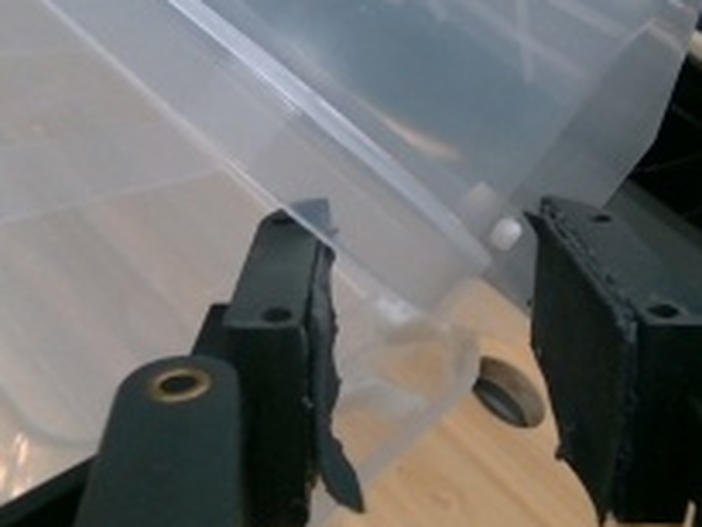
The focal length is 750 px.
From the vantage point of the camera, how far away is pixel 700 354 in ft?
0.241

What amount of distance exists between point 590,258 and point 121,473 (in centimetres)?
5.6

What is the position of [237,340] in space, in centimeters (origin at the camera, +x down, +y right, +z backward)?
(0.8, -1.1, -7.6)

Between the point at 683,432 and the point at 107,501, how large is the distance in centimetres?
5.5

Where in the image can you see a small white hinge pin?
(505, 237)

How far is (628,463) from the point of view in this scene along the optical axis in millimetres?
77

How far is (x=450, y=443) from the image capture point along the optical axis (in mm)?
362

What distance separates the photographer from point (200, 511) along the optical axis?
0.056 meters

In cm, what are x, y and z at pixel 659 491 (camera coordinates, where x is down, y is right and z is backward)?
(2.4, 3.2, -7.8)

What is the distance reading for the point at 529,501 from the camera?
355 millimetres

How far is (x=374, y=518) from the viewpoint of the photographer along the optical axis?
31.0 centimetres

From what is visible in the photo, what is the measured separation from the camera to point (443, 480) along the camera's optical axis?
1.123ft

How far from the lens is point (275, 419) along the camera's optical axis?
0.077 meters
